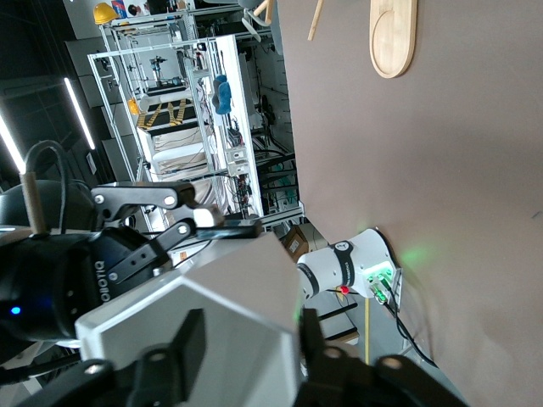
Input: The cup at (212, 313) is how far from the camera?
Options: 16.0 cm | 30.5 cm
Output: 16.0 cm
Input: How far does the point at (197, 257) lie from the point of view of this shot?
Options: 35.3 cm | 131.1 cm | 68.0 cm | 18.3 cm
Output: 18.3 cm
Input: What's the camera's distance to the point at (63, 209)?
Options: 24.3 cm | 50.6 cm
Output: 24.3 cm
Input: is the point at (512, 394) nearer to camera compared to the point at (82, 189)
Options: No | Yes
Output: No
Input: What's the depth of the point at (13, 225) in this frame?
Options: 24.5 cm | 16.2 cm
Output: 24.5 cm
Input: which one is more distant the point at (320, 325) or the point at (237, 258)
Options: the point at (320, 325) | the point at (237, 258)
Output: the point at (237, 258)
